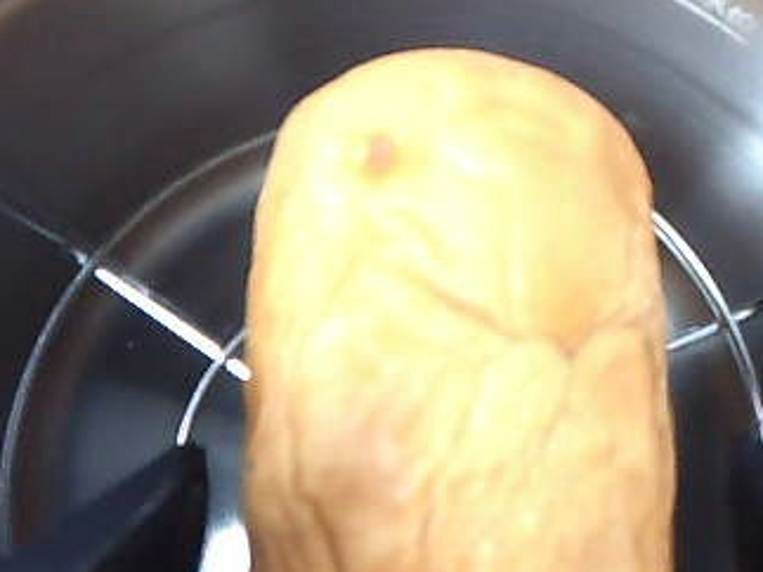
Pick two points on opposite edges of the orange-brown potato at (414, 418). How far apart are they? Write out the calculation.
True size ≈ 4.4 cm
Endpoints: (249, 418), (672, 418)
Size in the image = 672 - 249 = 423 px
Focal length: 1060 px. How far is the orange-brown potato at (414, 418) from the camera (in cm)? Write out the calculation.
Distance from the camera = focal length · true size / size in the image = 1060 · 4.4 / 423 = 11.0 cm
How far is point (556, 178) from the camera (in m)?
0.112
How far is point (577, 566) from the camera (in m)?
0.101
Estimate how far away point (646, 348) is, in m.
0.112
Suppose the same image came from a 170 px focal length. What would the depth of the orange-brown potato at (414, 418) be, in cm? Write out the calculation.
Distance from the camera = focal length · true size / size in the image = 170 · 4.4 / 423 = 1.8 cm
